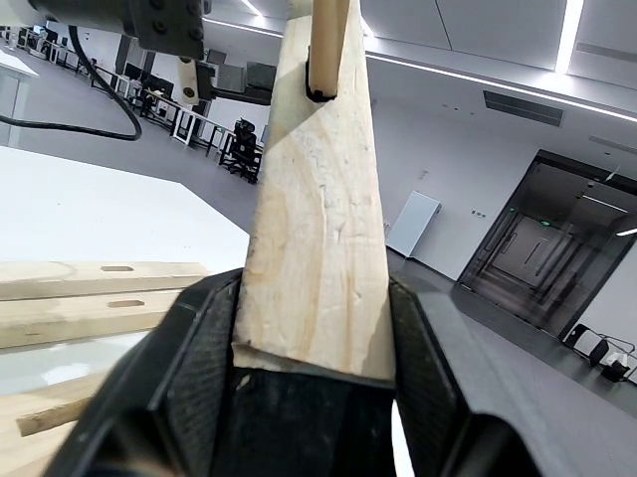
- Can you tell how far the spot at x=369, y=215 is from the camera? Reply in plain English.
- Roughly 9.0 centimeters from the viewpoint.
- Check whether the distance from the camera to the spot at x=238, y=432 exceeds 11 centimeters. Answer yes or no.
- no
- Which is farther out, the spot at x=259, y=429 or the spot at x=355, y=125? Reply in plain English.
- the spot at x=355, y=125
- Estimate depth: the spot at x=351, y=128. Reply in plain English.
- Close to 10.2 centimeters.
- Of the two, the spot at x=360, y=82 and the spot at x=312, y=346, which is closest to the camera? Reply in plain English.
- I'd say the spot at x=312, y=346.
